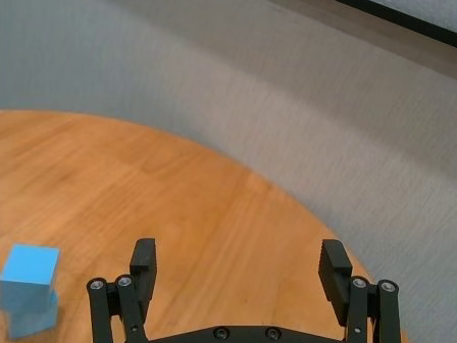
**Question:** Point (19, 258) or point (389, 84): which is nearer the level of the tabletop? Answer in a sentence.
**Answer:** It's point (19, 258).

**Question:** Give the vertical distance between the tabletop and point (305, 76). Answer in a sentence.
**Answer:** Its height is 14.7 centimetres.

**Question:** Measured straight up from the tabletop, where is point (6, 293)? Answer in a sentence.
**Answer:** Its height is 4.7 centimetres.

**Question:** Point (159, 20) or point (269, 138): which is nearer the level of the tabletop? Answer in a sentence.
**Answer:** It's point (269, 138).

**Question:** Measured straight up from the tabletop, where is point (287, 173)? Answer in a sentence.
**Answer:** Its height is 2.2 centimetres.

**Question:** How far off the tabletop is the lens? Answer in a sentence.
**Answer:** It's 27.9 centimetres up.

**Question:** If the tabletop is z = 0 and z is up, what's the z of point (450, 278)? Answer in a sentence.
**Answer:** Its height is 1.6 centimetres.

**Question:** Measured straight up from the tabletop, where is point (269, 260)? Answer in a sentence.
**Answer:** It's 0.0 centimetres up.

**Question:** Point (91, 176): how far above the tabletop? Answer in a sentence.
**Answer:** It's 0.0 centimetres up.

